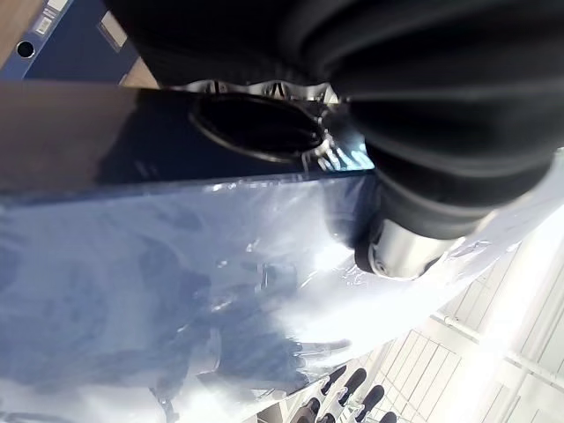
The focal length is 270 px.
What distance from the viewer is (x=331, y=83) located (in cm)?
5.9

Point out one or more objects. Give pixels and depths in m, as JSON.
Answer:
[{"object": "glossy cover", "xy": [177, 265], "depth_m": 0.068}]

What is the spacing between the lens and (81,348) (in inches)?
2.99

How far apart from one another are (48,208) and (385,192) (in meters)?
0.071

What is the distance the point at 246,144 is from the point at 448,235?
5.5 cm

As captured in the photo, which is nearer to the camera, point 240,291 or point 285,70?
point 285,70

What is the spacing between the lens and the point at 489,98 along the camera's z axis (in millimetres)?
39

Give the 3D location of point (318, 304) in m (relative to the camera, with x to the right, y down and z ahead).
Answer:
(0.012, 0.037, 0.116)

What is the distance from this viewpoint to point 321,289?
0.351 feet

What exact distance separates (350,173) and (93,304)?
72 millimetres

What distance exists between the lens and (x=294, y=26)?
0.158ft

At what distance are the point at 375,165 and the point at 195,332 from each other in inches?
3.15

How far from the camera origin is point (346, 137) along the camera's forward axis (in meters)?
0.079

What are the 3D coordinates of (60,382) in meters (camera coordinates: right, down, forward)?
(-0.071, 0.050, 0.082)

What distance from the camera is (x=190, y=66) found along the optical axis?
6.5 cm

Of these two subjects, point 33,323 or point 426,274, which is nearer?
point 33,323

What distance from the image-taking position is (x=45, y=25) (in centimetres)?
40.6

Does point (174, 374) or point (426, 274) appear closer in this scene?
point (174, 374)
